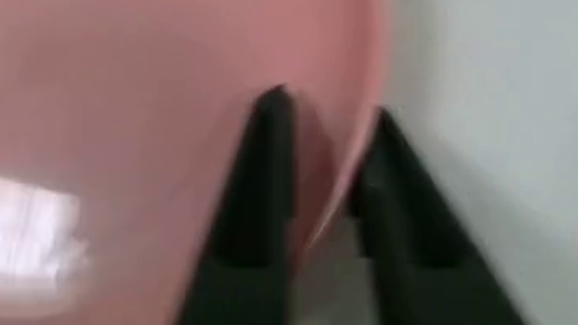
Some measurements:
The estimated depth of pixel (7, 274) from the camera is 14.5 cm.
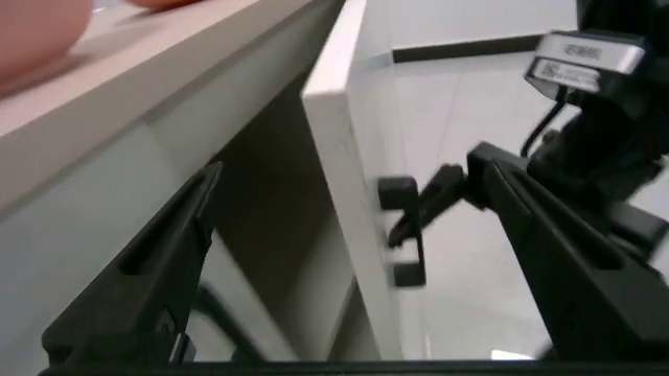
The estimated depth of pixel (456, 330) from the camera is 78.6 cm.
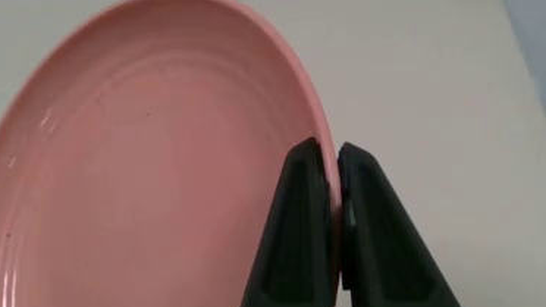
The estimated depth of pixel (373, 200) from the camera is 10.2 cm.
